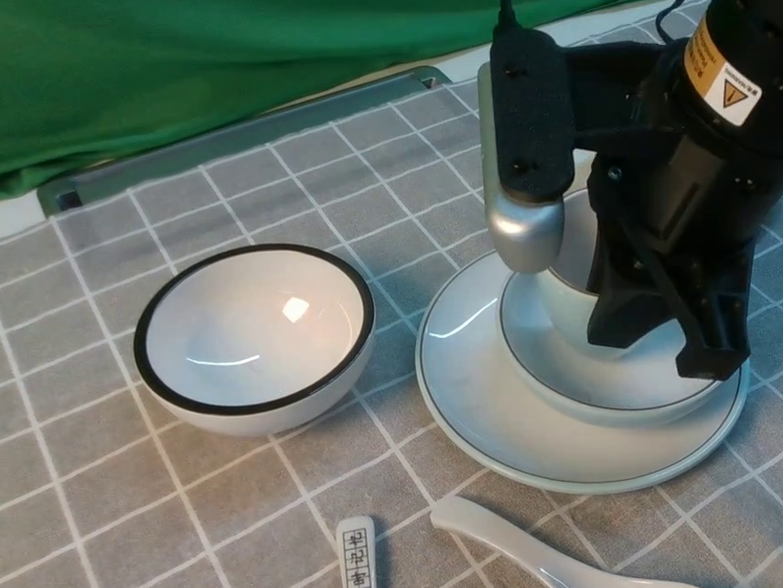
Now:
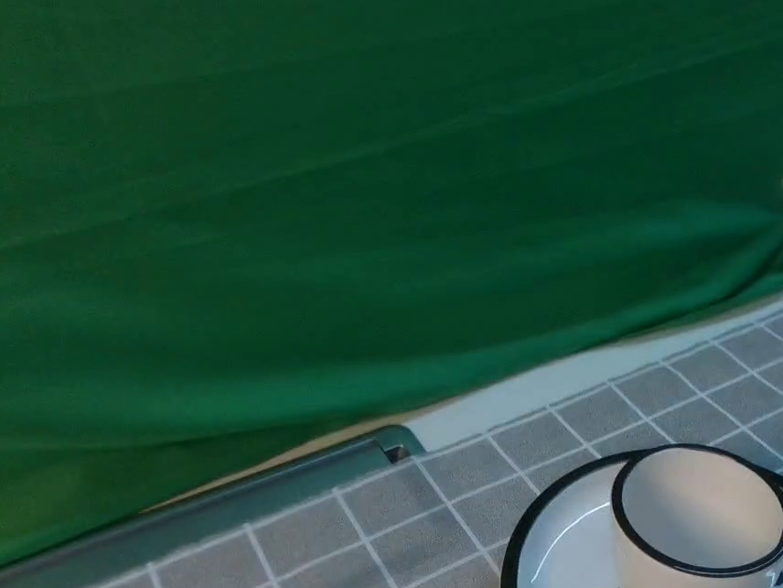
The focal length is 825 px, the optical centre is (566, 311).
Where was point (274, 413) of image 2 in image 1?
[339, 47]
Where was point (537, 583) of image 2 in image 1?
hidden
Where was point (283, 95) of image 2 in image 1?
out of view
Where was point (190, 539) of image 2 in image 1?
[292, 130]
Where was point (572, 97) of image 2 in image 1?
out of view
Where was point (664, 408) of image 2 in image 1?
hidden
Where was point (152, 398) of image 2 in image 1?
[253, 25]
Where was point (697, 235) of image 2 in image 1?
out of view
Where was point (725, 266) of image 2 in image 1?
out of view
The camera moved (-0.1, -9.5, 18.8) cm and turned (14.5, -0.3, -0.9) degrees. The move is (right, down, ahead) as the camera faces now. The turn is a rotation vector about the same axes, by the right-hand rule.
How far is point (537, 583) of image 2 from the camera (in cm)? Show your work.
Same point in image 1: hidden, so can't triangulate
Estimated depth ≈ 39.8 cm
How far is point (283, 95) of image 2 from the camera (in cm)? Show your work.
Same point in image 1: out of view, so can't triangulate
Estimated depth ≈ 40.0 cm
